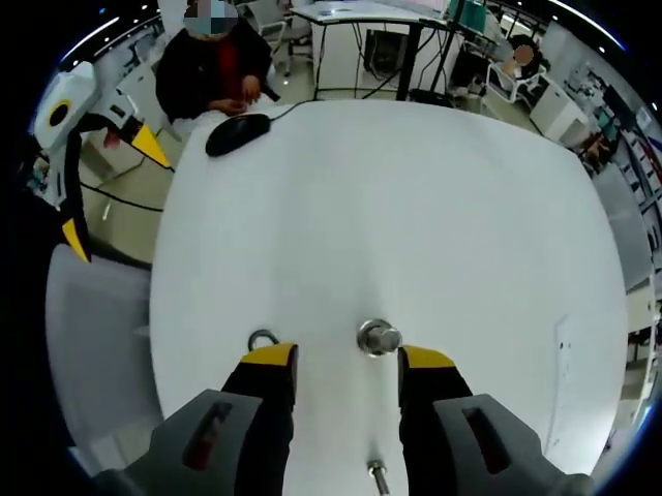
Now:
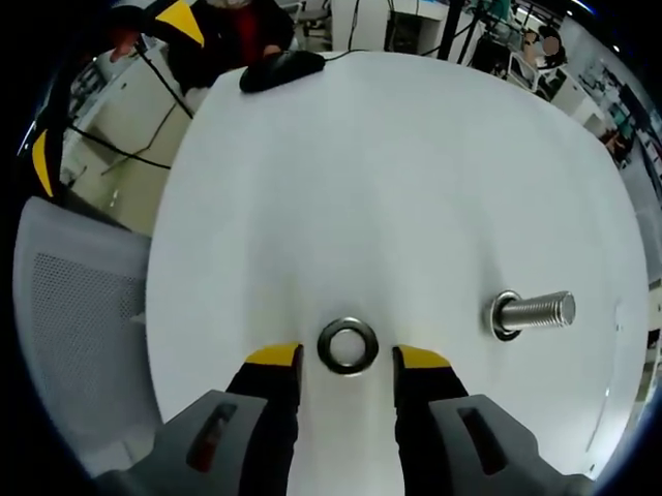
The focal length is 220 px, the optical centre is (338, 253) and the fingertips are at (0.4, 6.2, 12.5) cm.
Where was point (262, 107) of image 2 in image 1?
[227, 167]
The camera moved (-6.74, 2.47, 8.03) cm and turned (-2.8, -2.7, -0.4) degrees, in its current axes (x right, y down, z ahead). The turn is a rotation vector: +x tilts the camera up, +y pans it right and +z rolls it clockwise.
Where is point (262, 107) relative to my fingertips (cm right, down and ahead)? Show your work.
Same point in image 1: (227, 167)
Lens distortion: too large to triangulate
Depth by eye ≈ 18.7 cm
Right of the camera ≈ -8.2 cm
Down from the camera ≈ -15.5 cm
Offset = (right, down, depth) - fingertips = (-8.2, -15.5, 18.7) - (0.4, 6.2, 12.5) = (-8.6, -21.7, 6.2) cm
Would the fingertips close on that exact spot? no
